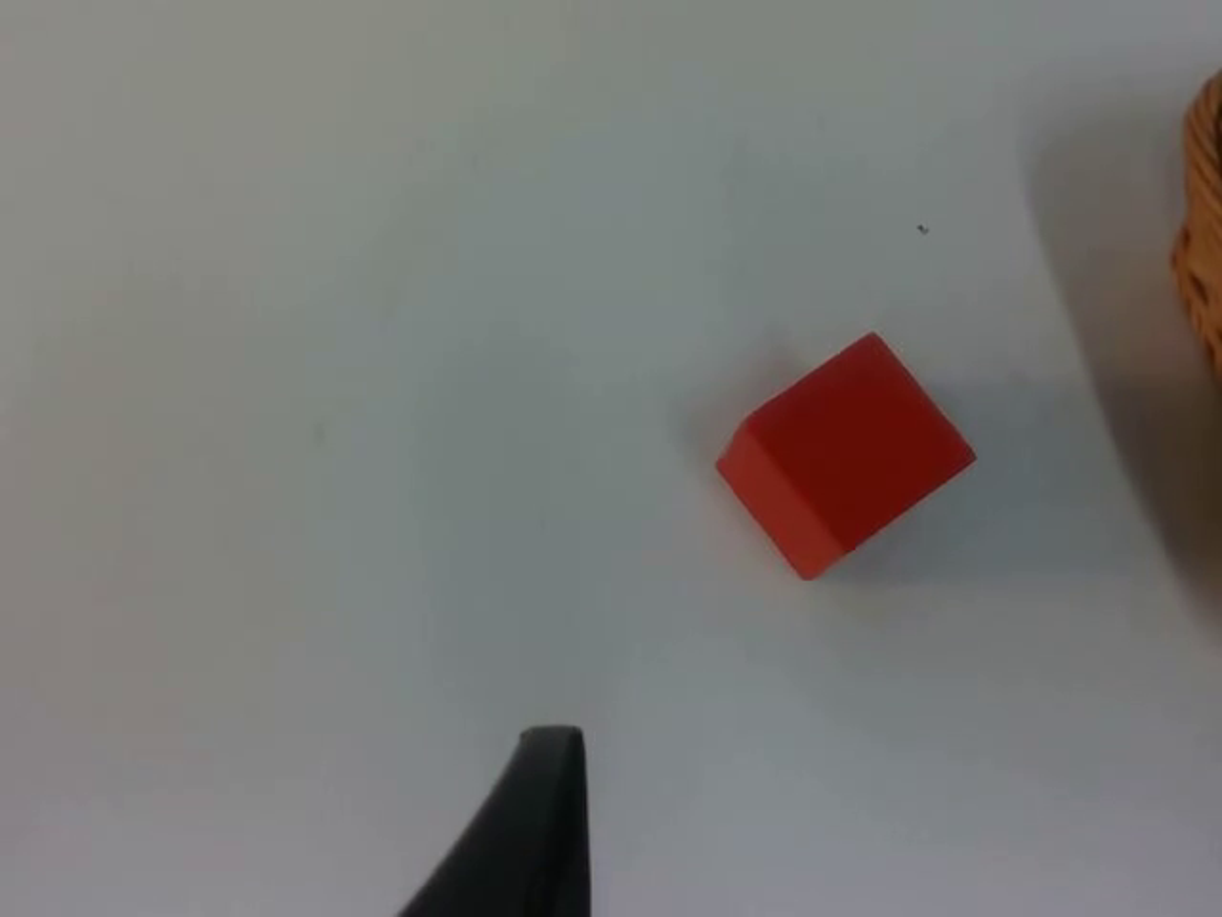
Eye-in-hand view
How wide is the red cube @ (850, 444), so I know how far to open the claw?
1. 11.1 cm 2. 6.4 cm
2. 6.4 cm
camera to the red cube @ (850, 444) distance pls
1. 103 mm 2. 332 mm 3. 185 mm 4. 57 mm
2. 332 mm
